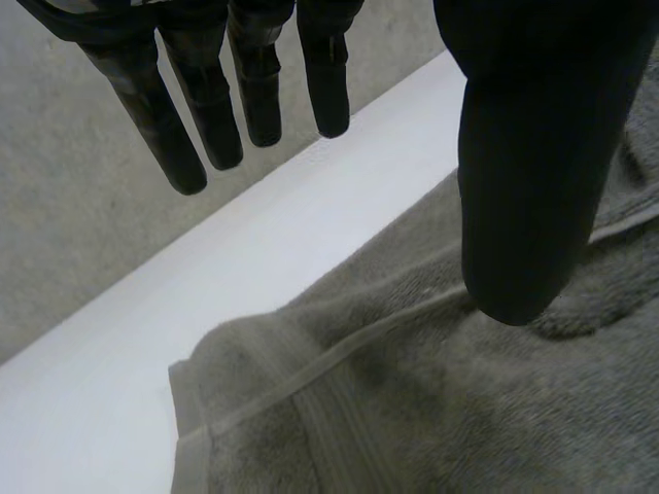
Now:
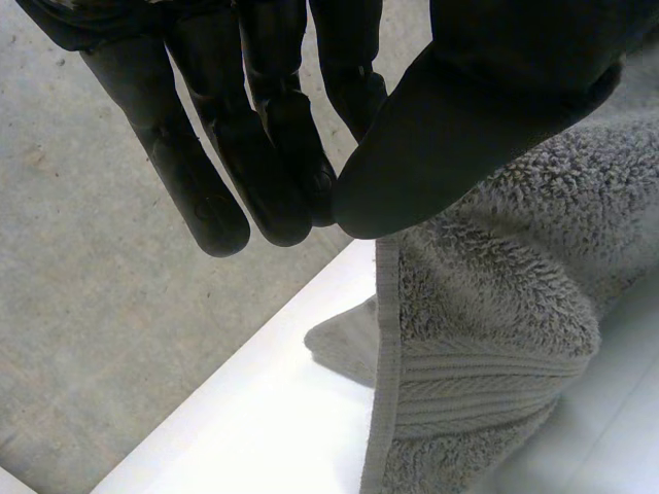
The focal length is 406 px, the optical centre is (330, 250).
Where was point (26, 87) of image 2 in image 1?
out of view
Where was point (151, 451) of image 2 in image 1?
[35, 357]
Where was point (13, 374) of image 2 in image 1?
out of view
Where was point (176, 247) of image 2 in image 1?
[79, 148]
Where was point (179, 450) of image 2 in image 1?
[68, 354]
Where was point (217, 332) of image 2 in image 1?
[119, 246]
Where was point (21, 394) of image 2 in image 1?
out of view
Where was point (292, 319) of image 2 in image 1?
[201, 239]
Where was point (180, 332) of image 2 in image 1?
[77, 241]
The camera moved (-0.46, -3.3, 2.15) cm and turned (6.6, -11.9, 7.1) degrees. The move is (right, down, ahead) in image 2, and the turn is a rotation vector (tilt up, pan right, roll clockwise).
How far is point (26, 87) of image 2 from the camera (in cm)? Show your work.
Same point in image 1: out of view, so can't triangulate
Depth ~ 55.6 cm
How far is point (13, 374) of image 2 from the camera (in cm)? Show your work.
Same point in image 1: out of view, so can't triangulate
Depth ~ 56.6 cm
